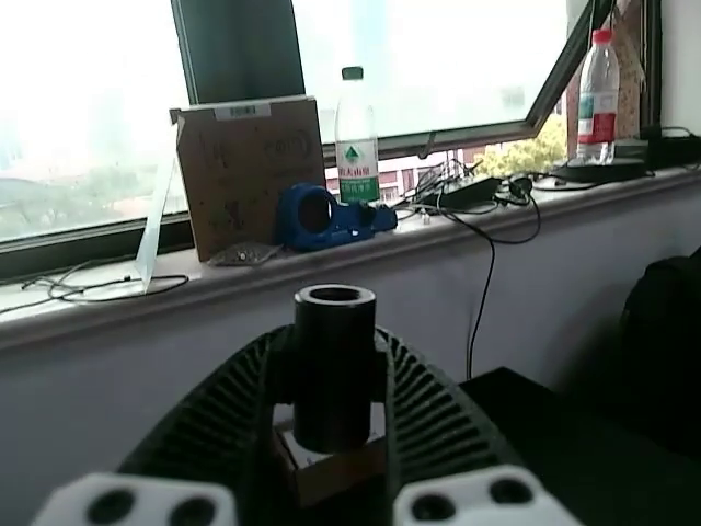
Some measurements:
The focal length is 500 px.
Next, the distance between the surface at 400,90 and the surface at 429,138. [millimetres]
100 mm
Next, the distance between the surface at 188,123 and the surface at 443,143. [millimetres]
504 mm
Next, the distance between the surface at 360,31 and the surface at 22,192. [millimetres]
561 mm
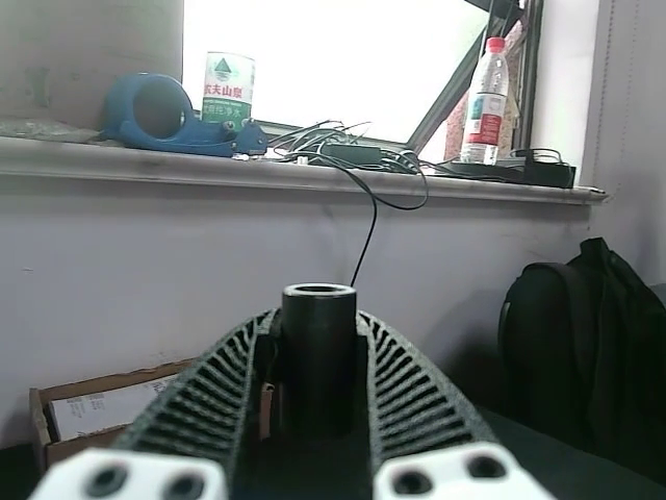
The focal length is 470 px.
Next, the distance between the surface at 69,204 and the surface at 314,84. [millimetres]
444 mm
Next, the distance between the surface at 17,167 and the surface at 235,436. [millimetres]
403 mm
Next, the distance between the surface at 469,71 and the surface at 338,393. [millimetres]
968 mm
